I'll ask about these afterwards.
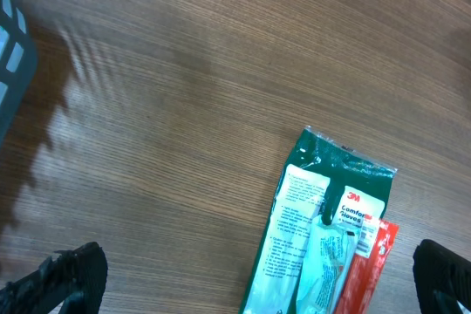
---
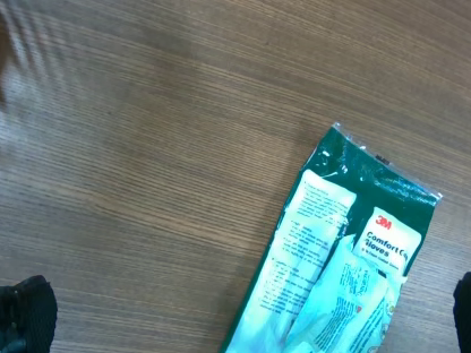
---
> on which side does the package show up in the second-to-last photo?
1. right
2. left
1
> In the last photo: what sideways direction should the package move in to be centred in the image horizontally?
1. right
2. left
2
